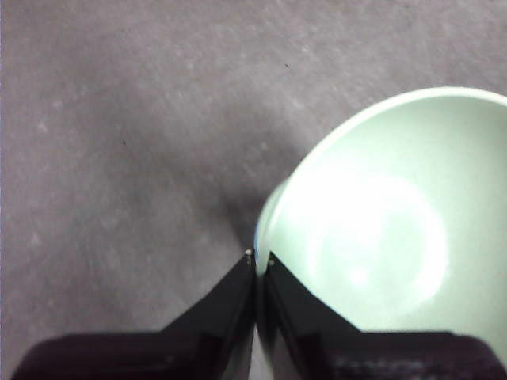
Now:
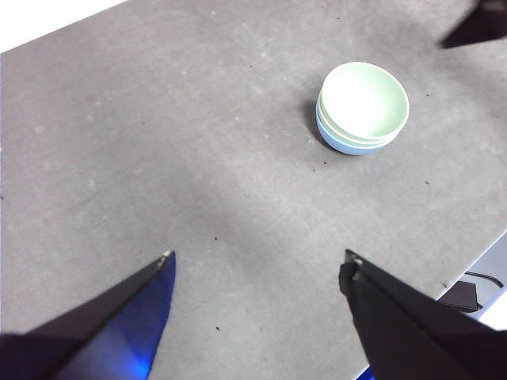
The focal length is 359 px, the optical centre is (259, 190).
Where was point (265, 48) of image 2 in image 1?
[308, 40]
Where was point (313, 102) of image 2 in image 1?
hidden
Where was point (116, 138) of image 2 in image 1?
[78, 165]
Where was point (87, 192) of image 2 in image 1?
[25, 255]
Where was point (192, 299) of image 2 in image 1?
out of view
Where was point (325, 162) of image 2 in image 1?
hidden
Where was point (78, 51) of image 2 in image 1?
[35, 19]
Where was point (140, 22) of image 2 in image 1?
out of view
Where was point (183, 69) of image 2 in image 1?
[189, 61]
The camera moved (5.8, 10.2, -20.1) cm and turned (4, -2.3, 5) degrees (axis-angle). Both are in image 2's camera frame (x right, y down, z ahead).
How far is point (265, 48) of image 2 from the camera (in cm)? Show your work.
In image 1: (308, 40)
Lens distortion: small
With the camera's turn undone = (308, 40) rotated by (-4, 2.3, -5) degrees = (309, 64)
Disparity in x = 309 - 265 = 44 px
Pixels from centre = 309 - 259 = 50 px
Depth = (focal length × move right - pixels from centre × move ahead) / disparity = (359 × 5.8 - 50 × (-20.1)) / 44 = (2082.2 - (-1005)) / 44 = 3087.2 / 44 = 70.2 cm
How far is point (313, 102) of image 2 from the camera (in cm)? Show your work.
In image 1: hidden, so can't triangulate
Estimated depth ≈ 65.3 cm
